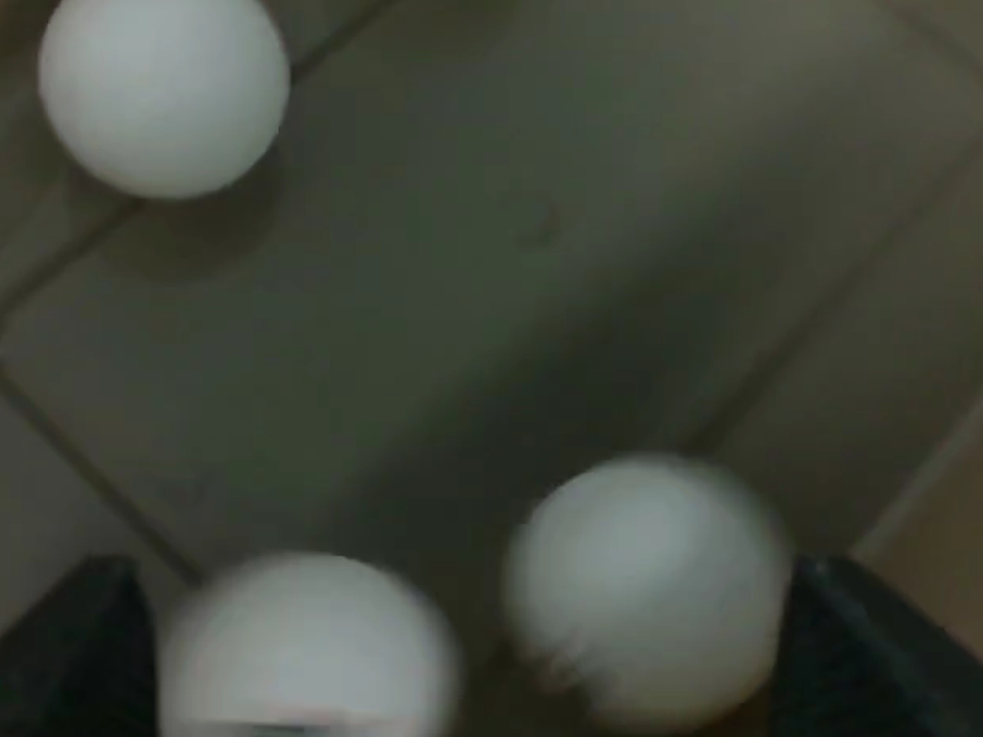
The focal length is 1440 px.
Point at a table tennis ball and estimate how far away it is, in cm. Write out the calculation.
Location: (165, 61)
Edges: (51, 20), (276, 132)
Apparent span = sqrt((276 - 51)^2 + (132 - 20)^2) = 251 px
True span ≈ 4.0 cm
Depth = focal length * true span / apparent span = 1440 * 4.0 / 251 = 22.9 cm
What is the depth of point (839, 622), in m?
0.101
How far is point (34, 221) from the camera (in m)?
0.247
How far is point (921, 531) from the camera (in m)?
0.236
